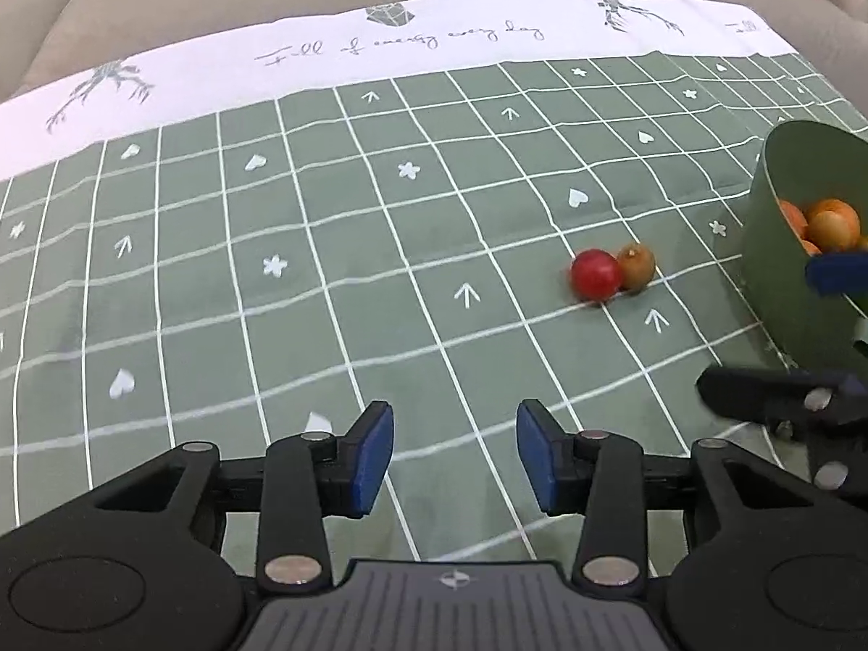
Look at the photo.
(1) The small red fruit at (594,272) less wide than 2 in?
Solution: Yes
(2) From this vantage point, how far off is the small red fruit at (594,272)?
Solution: 11.1 in
